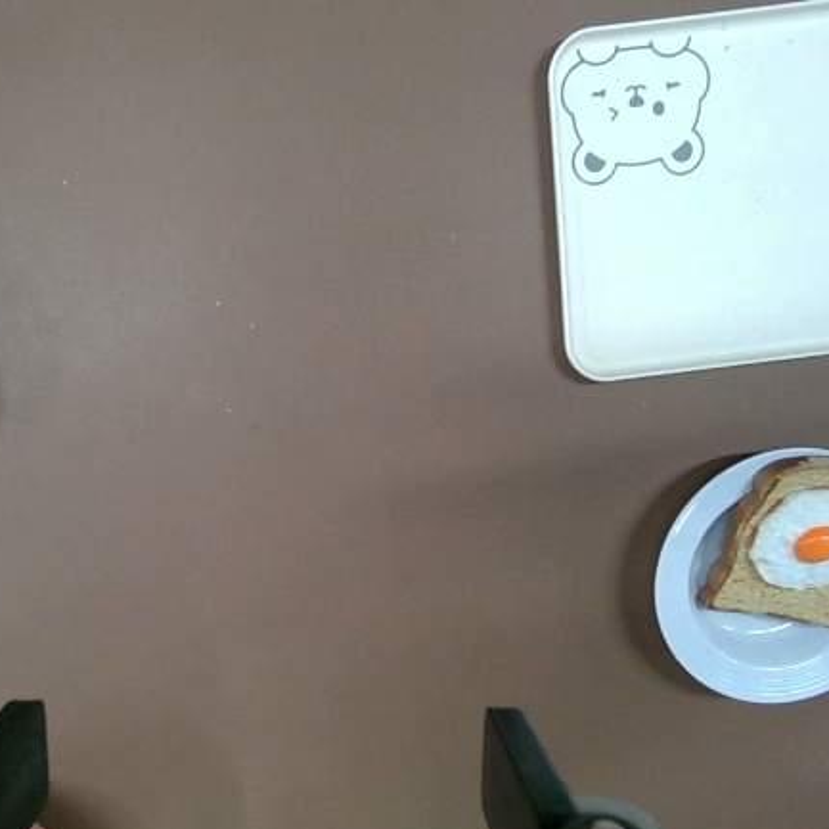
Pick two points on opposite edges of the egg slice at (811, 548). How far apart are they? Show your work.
True size ≈ 8.0 cm
Endpoints: (804, 490), (816, 587)
Apparent size = sqrt((816 - 804)^2 + (587 - 490)^2) = 98 px
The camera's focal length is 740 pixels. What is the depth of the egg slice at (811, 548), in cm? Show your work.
Distance = focal length * true size / apparent size = 740 * 8.0 / 98 = 60.4 cm
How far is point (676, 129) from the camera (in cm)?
57.6
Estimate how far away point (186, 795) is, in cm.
66.5
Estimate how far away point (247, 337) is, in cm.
59.8
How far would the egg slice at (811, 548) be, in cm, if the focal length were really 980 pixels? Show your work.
Distance = focal length * true size / apparent size = 980 * 8.0 / 98 = 80.0 cm
